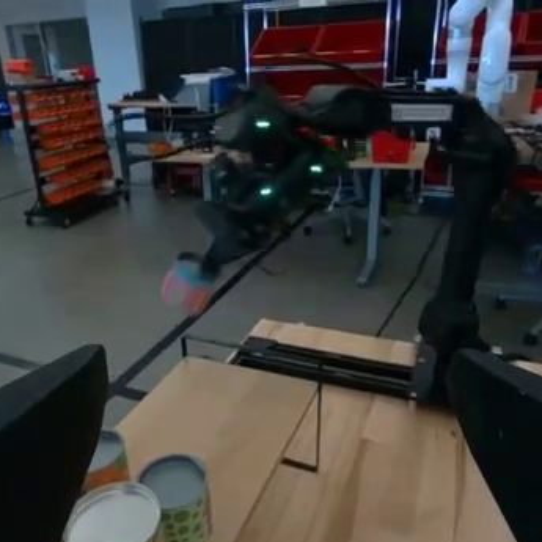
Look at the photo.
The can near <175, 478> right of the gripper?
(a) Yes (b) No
b

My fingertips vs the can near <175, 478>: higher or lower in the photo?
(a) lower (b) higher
b

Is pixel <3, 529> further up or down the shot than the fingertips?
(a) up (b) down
b

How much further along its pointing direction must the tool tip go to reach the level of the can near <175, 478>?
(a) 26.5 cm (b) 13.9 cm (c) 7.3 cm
a

